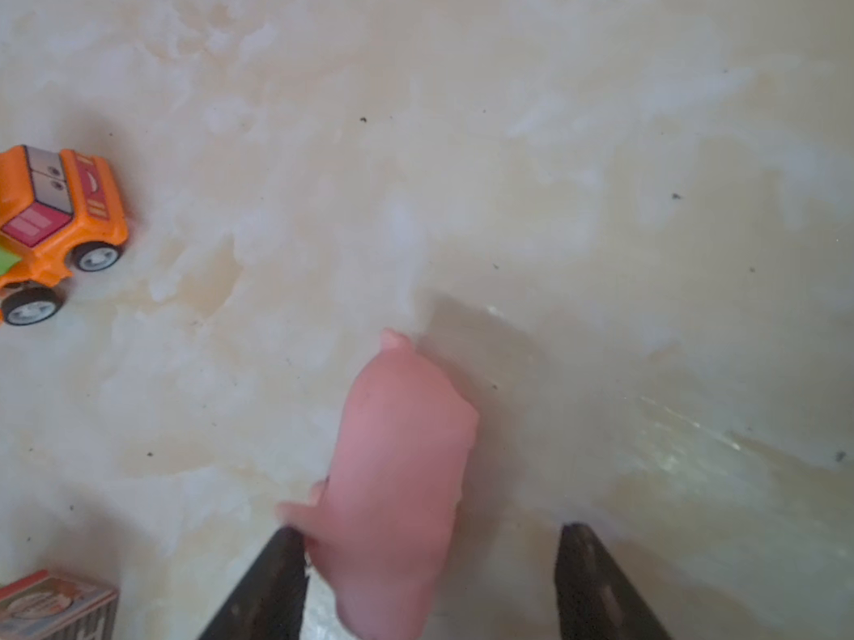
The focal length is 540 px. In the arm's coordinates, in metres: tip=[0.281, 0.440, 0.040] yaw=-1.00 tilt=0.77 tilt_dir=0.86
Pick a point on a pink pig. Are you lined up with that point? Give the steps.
Pink pig: at (393, 489)
Going straight down, the gripper lands at: (422, 553)
Gap right in the image ≈ -0.004 m
Gap up in the image ≈ 0.010 m
Image right, in the arm's axes = (cos(yaw), sin(yaw)) = (cos(-1.00), sin(-1.00)) = (0.540, -0.841)
Image up, in the arm's axes = (-sin(yaw), cos(yaw)) = (0.841, 0.540)
Move = gap right × image right + gap up × image up = -0.004 × (0.540, -0.841) + 0.010 × (0.841, 0.540) = (0.006, 0.009) m
Goal = tip + move = (0.281, 0.440) + (0.006, 0.009) = (0.287, 0.449) m
Distance to move = √(0.006² + 0.009²) = 0.011 m
Lined up (within 0.02 m)? 0.011 < 0.02, so yes
